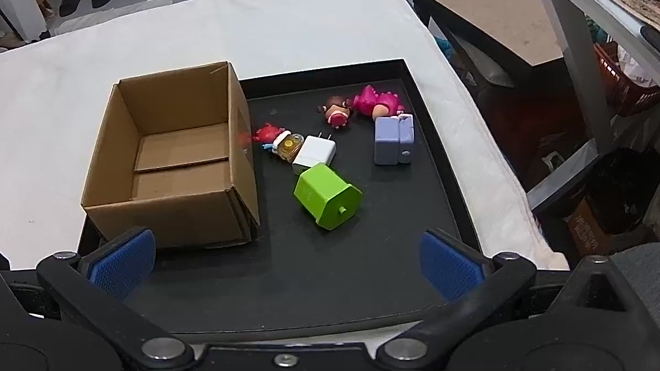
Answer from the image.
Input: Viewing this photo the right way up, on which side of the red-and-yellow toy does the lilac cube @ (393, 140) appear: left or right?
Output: right
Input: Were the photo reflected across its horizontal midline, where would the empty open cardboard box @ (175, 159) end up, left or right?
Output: left
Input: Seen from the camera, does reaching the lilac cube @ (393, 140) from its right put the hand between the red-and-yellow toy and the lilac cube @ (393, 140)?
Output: no
